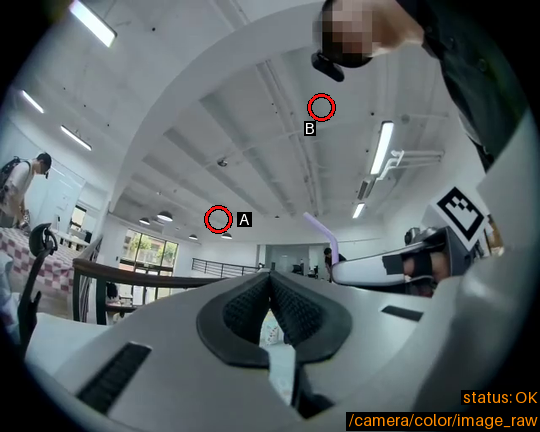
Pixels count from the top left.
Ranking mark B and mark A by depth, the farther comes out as mark A.
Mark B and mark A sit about 20.2 feet from each other.
